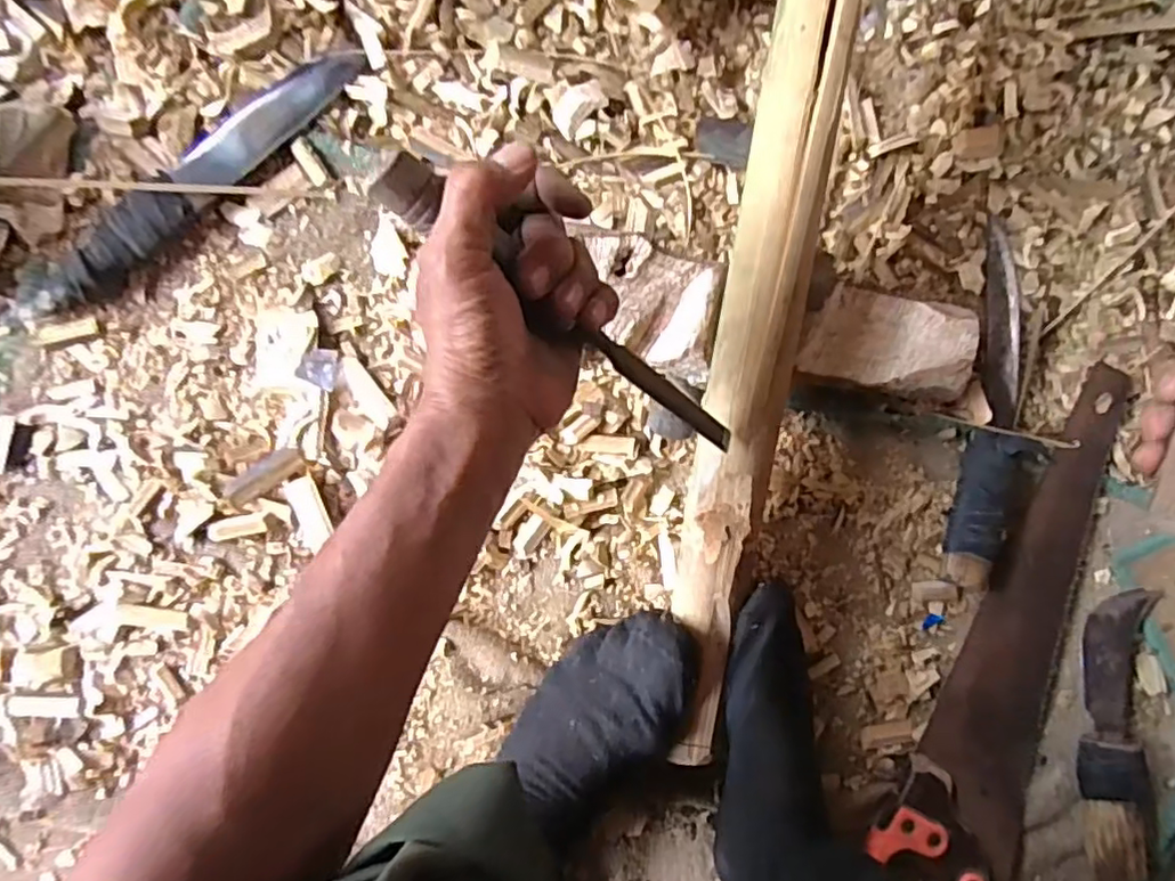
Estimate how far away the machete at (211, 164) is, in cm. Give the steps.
Edge pixels: (39, 315), (350, 50)
Physical size ~ 27.5 cm
Apparent size = sqrt((350 - 39)**2 + (315 - 50)**2) = 409 px
Focal length ~ 700 px
Depth = focal length * physical size / apparent size = 700 * 27.5 / 409 = 47.1 cm
